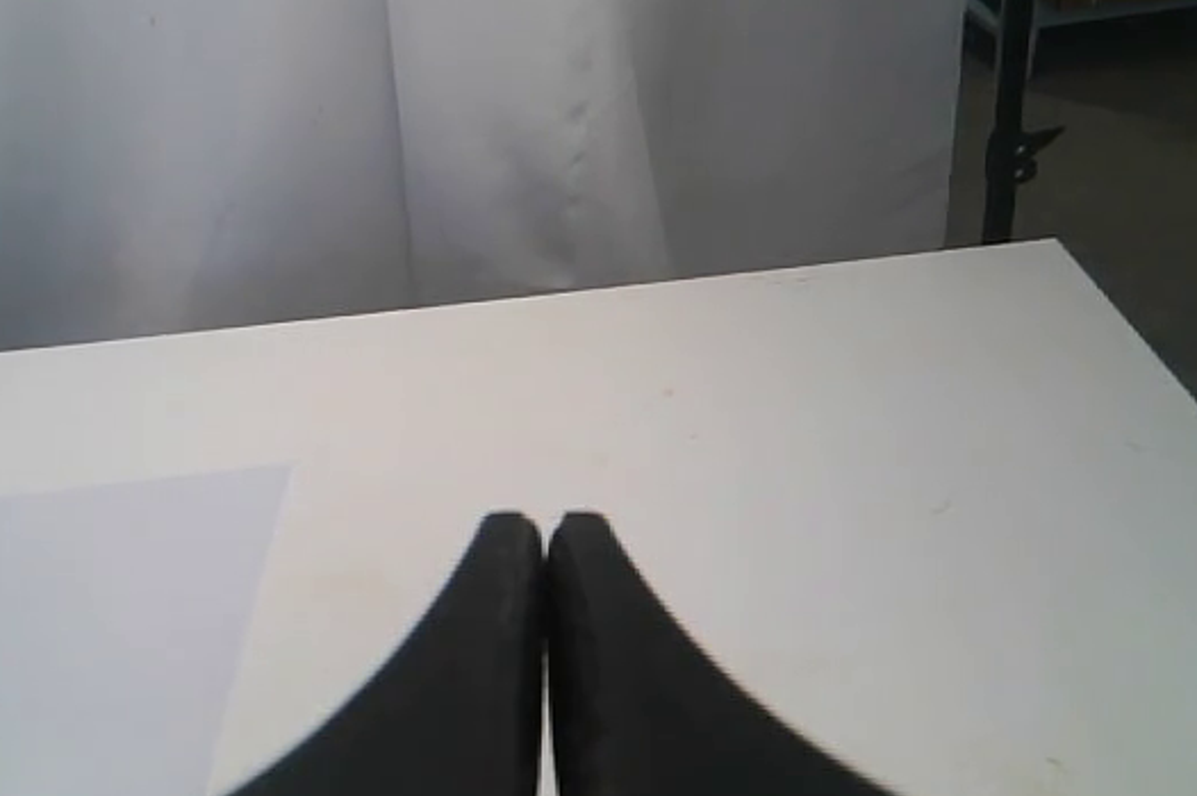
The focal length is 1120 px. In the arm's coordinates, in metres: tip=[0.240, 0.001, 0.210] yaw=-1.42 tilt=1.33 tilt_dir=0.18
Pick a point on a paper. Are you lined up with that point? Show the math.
Paper: at (21, 656)
Spot straight below the gripper: below the picture
Gap right in the picture ≈ -0.229 m
Gap up in the picture ≈ 0.229 m
Picture right, in the arm's axes = (cos(yaw), sin(yaw)) = (cos(-1.42), sin(-1.42)) = (0.150, -0.989)
Picture up, in the arm's axes = (-sin(yaw), cos(yaw)) = (0.989, 0.150)
Move = gap right × picture right + gap up × picture up = -0.229 × (0.150, -0.989) + 0.229 × (0.989, 0.150) = (0.192, 0.261) m
Target = tip + move = (0.240, 0.001) + (0.192, 0.261) = (0.432, 0.262) m
Distance to move = √(0.192² + 0.261²) = 0.324 m
Lined up (within 0.02 m)? 0.324 ≥ 0.02, so no
